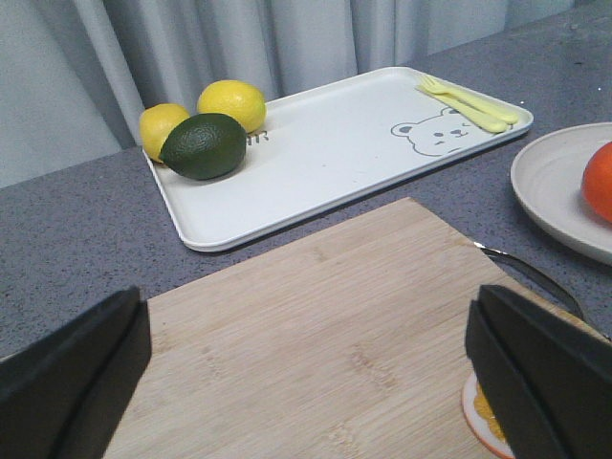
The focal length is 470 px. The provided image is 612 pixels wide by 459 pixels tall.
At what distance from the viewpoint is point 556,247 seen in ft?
1.118

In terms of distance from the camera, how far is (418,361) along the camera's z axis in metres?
0.258

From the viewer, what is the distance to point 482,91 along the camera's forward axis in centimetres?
59.3

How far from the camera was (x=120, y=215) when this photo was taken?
458 mm

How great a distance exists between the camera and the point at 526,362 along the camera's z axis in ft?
0.266

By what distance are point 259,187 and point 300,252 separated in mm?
129

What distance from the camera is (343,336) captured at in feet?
0.916

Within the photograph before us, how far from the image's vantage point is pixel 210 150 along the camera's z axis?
450 mm

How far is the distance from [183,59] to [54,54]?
149 millimetres

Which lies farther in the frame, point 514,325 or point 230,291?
point 230,291

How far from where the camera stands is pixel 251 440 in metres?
0.233

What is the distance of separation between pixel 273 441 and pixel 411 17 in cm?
64.2

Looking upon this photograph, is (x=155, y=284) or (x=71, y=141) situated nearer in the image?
(x=155, y=284)

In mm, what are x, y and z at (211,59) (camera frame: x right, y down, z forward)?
(-130, -203, 643)

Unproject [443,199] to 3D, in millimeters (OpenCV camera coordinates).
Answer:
(119, -8, 409)

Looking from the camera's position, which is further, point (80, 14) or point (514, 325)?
point (80, 14)

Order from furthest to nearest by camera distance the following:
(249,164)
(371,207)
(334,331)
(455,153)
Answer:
(249,164) → (455,153) → (371,207) → (334,331)

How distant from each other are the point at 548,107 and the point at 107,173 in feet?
1.652

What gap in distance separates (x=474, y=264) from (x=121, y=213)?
0.330 meters

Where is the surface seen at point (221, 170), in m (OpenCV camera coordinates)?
(-0.086, -0.038, 0.470)

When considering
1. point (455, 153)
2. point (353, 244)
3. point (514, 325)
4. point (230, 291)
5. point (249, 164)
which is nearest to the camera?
point (514, 325)

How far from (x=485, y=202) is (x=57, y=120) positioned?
46.9 cm

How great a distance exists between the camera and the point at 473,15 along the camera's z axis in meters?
0.773
